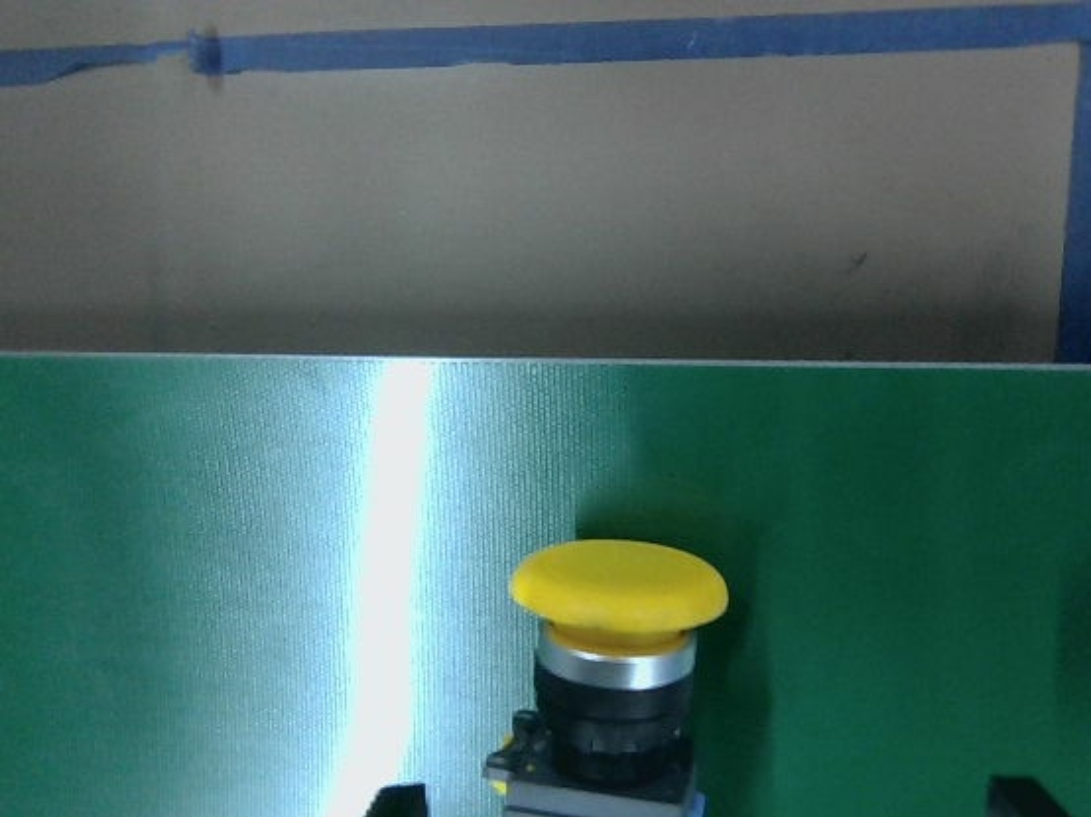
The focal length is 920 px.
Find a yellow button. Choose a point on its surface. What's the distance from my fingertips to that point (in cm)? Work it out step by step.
Where the fingertips would meet: pixel (701, 802), depth ≈ 16.0 cm
Yellow button: pixel (611, 595), depth ≈ 16.2 cm
Ahead = object depth - fingertip depth = 16.2 - 16.0 = 0.2 cm
Right of the fingertips ≈ -1.6 cm
Down from the fingertips ≈ -3.6 cm
Total distance = √(ahead² + right² + down²) = √(0.2² + (-1.6)² + (-3.6)²) = 3.9 cm
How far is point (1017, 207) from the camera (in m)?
0.23
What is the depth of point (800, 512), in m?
0.18
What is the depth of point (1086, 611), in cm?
17.3
